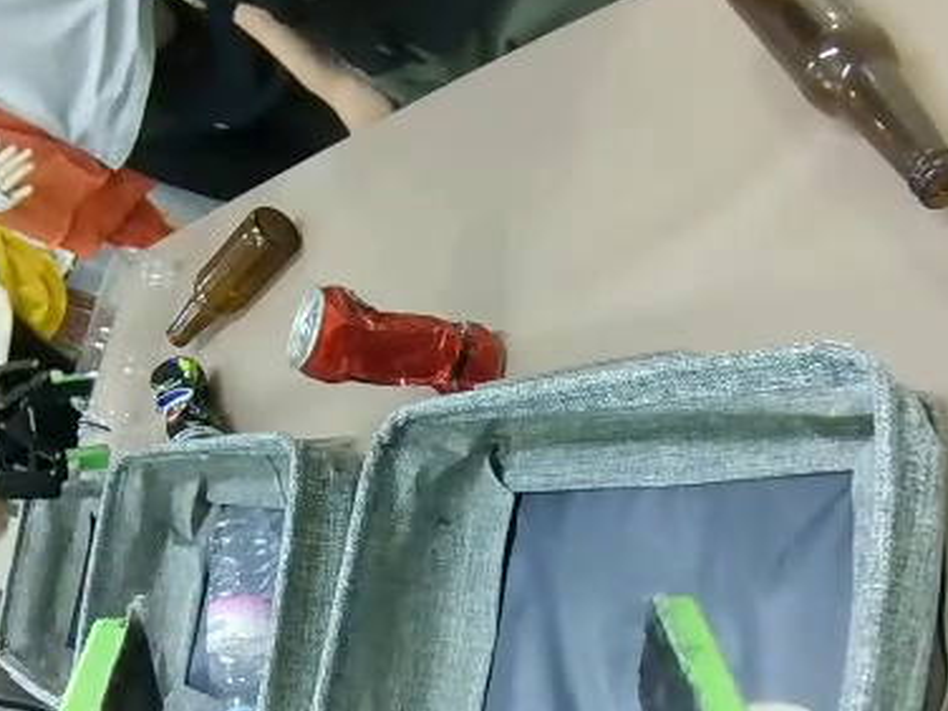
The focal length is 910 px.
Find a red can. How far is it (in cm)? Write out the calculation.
Pixel: (346, 344)
Edge pixels: (293, 323), (495, 378)
Apparent size = √((495 − 293)² + (378 − 323)²) = 209 px
Physical size ≈ 12.8 cm
Depth = focal length × physical size ÷ apparent size = 910 × 12.8 ÷ 209 = 55.7 cm
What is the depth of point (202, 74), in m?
1.25
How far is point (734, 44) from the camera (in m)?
0.48
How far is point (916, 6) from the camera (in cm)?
38.2
